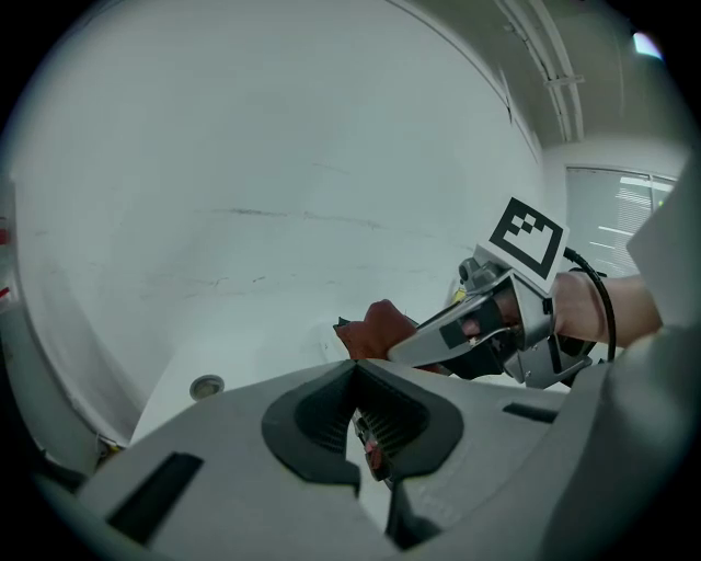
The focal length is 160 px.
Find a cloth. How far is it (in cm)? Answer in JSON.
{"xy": [380, 327], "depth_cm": 16.7}
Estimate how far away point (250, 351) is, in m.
0.33
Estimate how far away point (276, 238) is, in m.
0.31
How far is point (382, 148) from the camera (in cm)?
33.6
